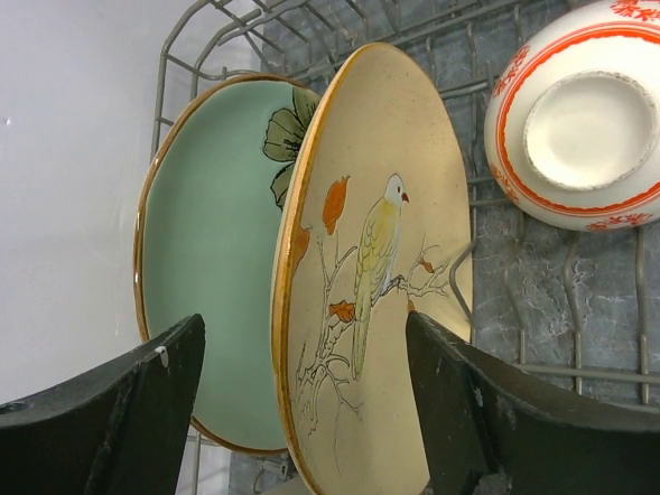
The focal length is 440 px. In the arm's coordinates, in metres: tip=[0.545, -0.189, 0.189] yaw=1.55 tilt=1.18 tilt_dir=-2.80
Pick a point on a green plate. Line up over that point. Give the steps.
Green plate: pixel (208, 258)
Spot straight below the gripper: (305, 325)
Offset right in the picture ≈ -0.069 m
Offset up in the picture ≈ 0.034 m
Picture right, in the arm's axes = (cos(yaw), sin(yaw)) = (cos(1.55), sin(1.55)) = (0.021, 1.000)
Picture up, in the arm's axes = (-sin(yaw), cos(yaw)) = (-1.000, 0.021)
Move = offset right × picture right + offset up × picture up = -0.069 × (0.021, 1.000) + 0.034 × (-1.000, 0.021) = (-0.035, -0.068) m
Goal = tip + move = (0.545, -0.189) + (-0.035, -0.068) = (0.510, -0.257) m
Length of the move = √((-0.035)² + (-0.068)²) = 0.076 m
Already lined up (within 0.02 m)? 0.076 ≥ 0.02, so no
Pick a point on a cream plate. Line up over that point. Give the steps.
Cream plate: pixel (371, 280)
Spot straight below the gripper: (305, 325)
Offset right in the picture ≈ -0.011 m (as if seen from straight overhead; perspective puts the point's pixel right of the landing spot)
Offset up in the picture ≈ 0.023 m
Picture right, in the arm's axes = (cos(yaw), sin(yaw)) = (cos(1.55), sin(1.55)) = (0.021, 1.000)
Picture up, in the arm's axes = (-sin(yaw), cos(yaw)) = (-1.000, 0.021)
Move = offset right × picture right + offset up × picture up = -0.011 × (0.021, 1.000) + 0.023 × (-1.000, 0.021) = (-0.023, -0.011) m
Goal = tip + move = (0.545, -0.189) + (-0.023, -0.011) = (0.522, -0.200) m
Length of the move = √((-0.023)² + (-0.011)²) = 0.025 m
Already lined up (within 0.02 m)? 0.025 ≥ 0.02, so no
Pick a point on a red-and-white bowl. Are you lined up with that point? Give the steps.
Red-and-white bowl: pixel (578, 112)
Spot straight below the gripper: (305, 325)
Offset right in the picture ≈ 0.073 m
Offset up in the picture ≈ 0.092 m
Picture right, in the arm's axes = (cos(yaw), sin(yaw)) = (cos(1.55), sin(1.55)) = (0.021, 1.000)
Picture up, in the arm's axes = (-sin(yaw), cos(yaw)) = (-1.000, 0.021)
Move = offset right × picture right + offset up × picture up = 0.073 × (0.021, 1.000) + 0.092 × (-1.000, 0.021) = (-0.090, 0.075) m
Goal = tip + move = (0.545, -0.189) + (-0.090, 0.075) = (0.455, -0.114) m
Length of the move = √((-0.090)² + 0.075²) = 0.117 m
Lined up (within 0.02 m)? 0.117 ≥ 0.02, so no
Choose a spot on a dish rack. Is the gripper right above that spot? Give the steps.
Dish rack: pixel (169, 67)
Spot straight below the gripper: (305, 325)
Offset right in the picture ≈ -0.224 m
Offset up in the picture ≈ 0.233 m
Picture right, in the arm's axes = (cos(yaw), sin(yaw)) = (cos(1.55), sin(1.55)) = (0.021, 1.000)
Picture up, in the arm's axes = (-sin(yaw), cos(yaw)) = (-1.000, 0.021)
Move = offset right × picture right + offset up × picture up = -0.224 × (0.021, 1.000) + 0.233 × (-1.000, 0.021) = (-0.238, -0.219) m
Goal = tip + move = (0.545, -0.189) + (-0.238, -0.219) = (0.307, -0.408) m
Length of the move = √((-0.238)² + (-0.219)²) = 0.323 m
Lined up (within 0.02 m)? 0.323 ≥ 0.02, so no
